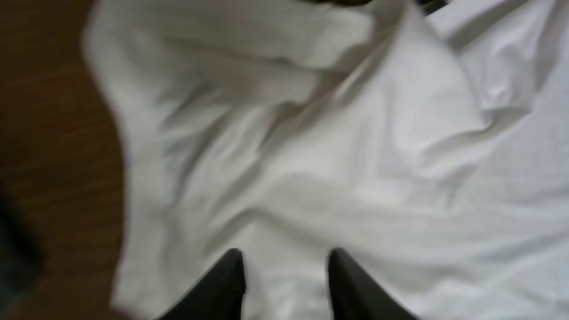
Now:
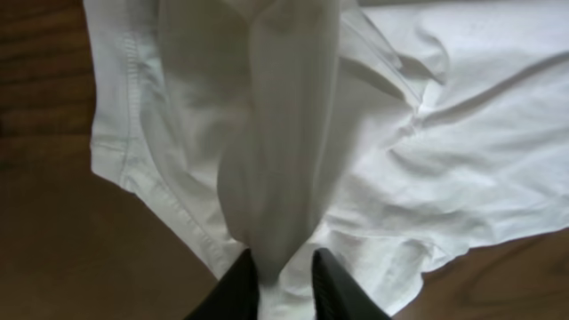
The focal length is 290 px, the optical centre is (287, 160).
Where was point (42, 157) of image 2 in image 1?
[69, 293]
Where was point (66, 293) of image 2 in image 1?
out of view
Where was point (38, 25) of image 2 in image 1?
[81, 190]
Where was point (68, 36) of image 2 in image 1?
[102, 196]
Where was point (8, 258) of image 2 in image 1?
out of view
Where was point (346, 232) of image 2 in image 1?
out of view
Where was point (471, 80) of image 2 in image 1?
[439, 204]
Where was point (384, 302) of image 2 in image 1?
out of view
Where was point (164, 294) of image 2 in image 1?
out of view
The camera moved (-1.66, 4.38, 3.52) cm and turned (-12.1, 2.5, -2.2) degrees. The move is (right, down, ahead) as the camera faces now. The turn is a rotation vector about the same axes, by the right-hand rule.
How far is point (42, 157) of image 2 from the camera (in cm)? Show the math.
Match in image 1: (69, 293)
Lens distortion: small
With the camera's turn undone = (69, 293) rotated by (12.1, -2.5, 2.2) degrees = (61, 219)
Disparity in y = 219 - 157 = 62 px
Pixels from centre = 219 - 160 = 59 px
Depth = (focal length × move down - pixels from centre × move ahead) / disparity = (290 × 4.38 - 59 × 3.52) / 62 = (1270.2 - 207.68) / 62 = 1062.52 / 62 = 17.1 cm
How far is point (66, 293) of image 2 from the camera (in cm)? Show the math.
Match in image 1: out of view, so can't triangulate
Estimated depth ≈ 19.9 cm
